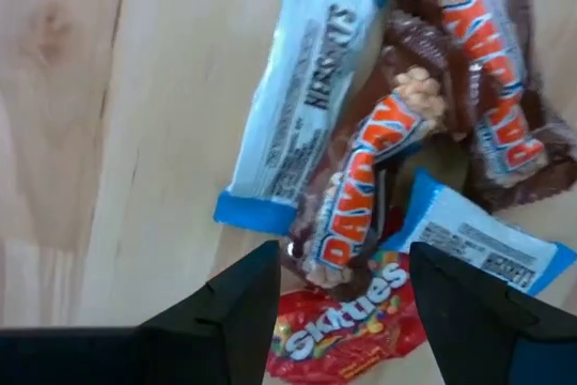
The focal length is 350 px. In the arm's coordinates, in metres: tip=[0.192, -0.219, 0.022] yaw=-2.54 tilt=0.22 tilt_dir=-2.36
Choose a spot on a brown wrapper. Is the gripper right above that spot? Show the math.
Brown wrapper: pixel (548, 175)
Going straight down, the gripper lands at: (340, 246)
Gap right in the image: about 0.078 m
Gap up in the image: about 0.020 m
Image right, in the arm's axes = (cos(yaw), sin(yaw)) = (cos(-2.54), sin(-2.54)) = (-0.824, -0.566)
Image up, in the arm's axes = (-sin(yaw), cos(yaw)) = (0.566, -0.824)
Move = gap right * image right + gap up * image up = 0.078 * (-0.824, -0.566) + 0.020 * (0.566, -0.824) = (-0.053, -0.061) m
Target = tip + move = (0.192, -0.219) + (-0.053, -0.061) = (0.139, -0.280) m
Length of the move = sqrt((-0.053)^2 + (-0.061)^2) = 0.081 m
Lined up (within 0.02 m)? 0.081 >= 0.02, so no
